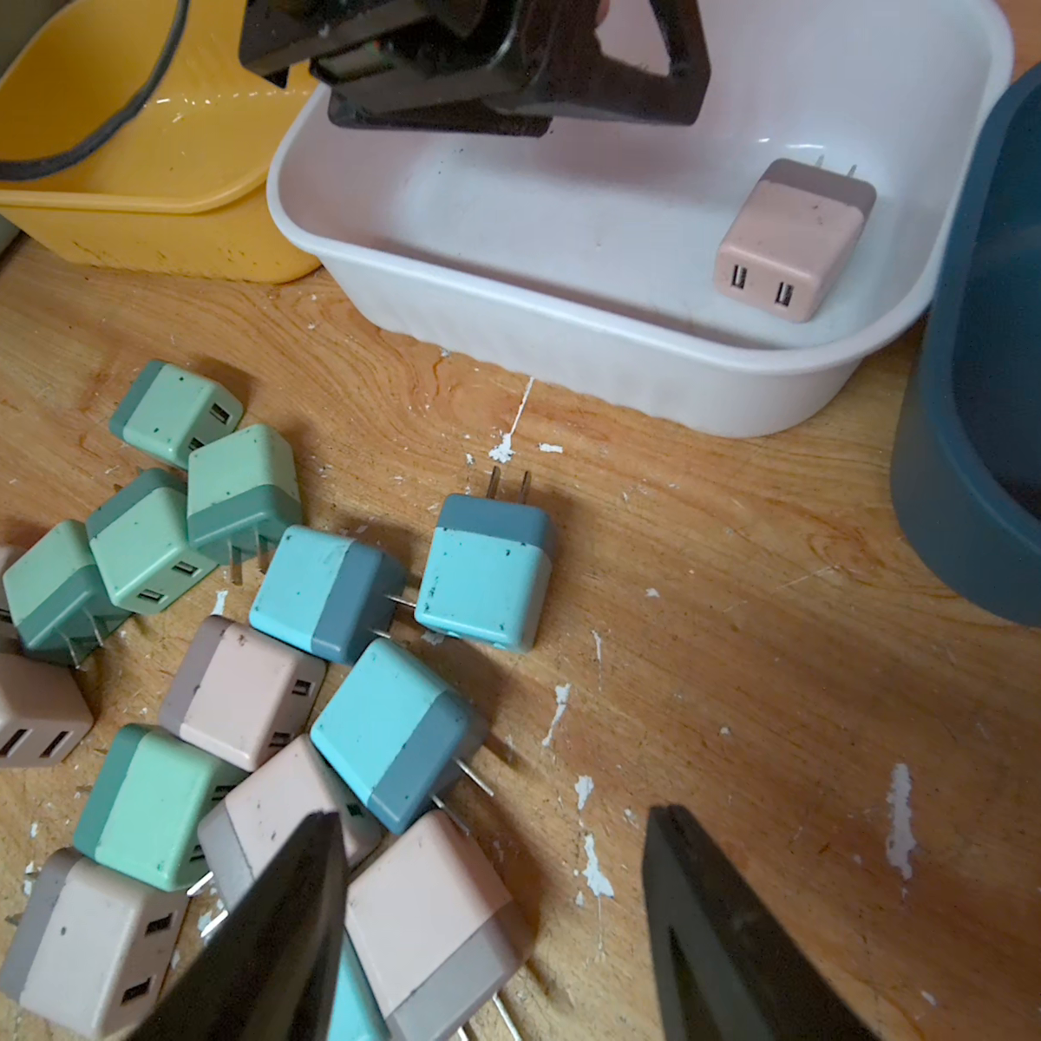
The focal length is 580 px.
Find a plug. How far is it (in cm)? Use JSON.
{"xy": [791, 240], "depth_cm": 21.4}
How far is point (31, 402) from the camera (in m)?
0.34
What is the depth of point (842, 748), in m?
0.18
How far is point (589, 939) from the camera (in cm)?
17.7
